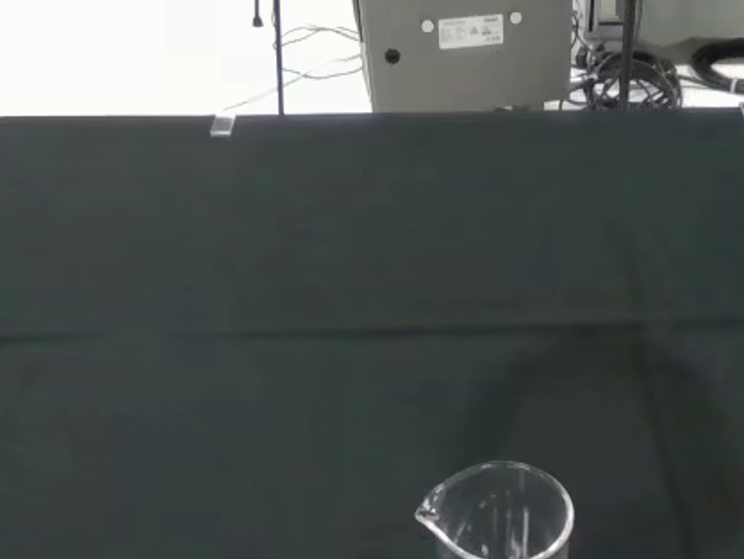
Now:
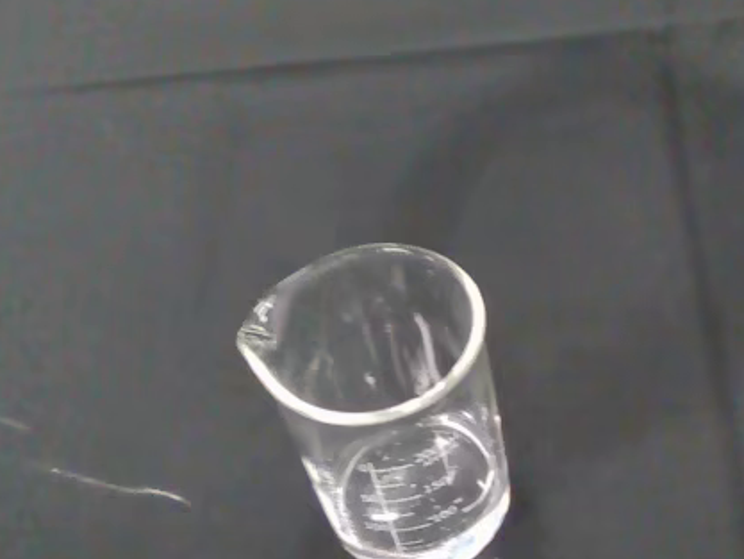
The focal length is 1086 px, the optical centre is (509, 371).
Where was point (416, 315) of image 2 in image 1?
[525, 508]
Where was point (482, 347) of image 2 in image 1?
[568, 525]
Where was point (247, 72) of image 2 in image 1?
[338, 331]
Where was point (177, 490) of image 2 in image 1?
out of view
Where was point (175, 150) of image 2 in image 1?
[292, 385]
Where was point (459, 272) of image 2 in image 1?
[557, 483]
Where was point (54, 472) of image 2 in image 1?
out of view
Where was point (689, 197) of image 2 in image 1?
[661, 437]
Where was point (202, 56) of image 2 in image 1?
[303, 317]
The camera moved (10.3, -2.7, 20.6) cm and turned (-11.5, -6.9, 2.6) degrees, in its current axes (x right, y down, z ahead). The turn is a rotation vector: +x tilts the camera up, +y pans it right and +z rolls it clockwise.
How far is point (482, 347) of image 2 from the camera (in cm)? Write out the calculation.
Same point in image 1: (568, 525)
Lens distortion: small
With the camera's turn undone = (568, 525) rotated by (11.5, 6.9, -2.6) degrees = (702, 301)
Disparity in x = 702 − 482 = 220 px
Pixels from centre = 702 − 509 = 193 px
Depth = (focal length × move right − pixels from centre × move ahead) ÷ disparity = (1086 × 10.3 − 193 × 20.6) ÷ 220 = (11185.8 − 3975.8) ÷ 220 = 7210 ÷ 220 = 32.8 cm
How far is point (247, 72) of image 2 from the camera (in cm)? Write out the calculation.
Same point in image 1: (338, 331)
Lens distortion: small
With the camera's turn undone = (338, 331) rotated by (11.5, 6.9, -2.6) degrees = (461, 115)
Disparity in x = 461 − 247 = 214 px
Pixels from centre = 461 − 509 = -48 px
Depth = (focal length × move right − pixels from centre × move ahead) ÷ disparity = (1086 × 10.3 − (-48) × 20.6) ÷ 214 = (11185.8 − (-988.8)) ÷ 214 = 12174.6 ÷ 214 = 56.9 cm
